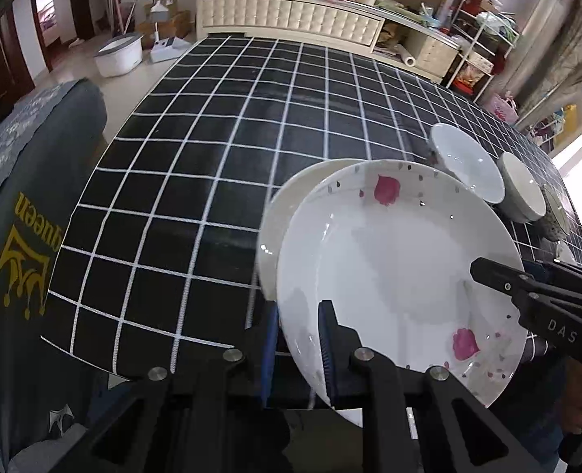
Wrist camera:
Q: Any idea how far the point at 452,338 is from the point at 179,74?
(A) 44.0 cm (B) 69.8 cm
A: A
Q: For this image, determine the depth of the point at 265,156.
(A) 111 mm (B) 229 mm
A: B
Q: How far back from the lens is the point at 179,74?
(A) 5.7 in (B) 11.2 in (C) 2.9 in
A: B
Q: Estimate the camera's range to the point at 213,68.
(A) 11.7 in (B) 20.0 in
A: A
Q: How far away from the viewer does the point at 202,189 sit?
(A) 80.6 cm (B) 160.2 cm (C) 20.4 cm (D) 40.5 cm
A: C
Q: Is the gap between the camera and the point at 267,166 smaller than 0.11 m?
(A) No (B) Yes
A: A
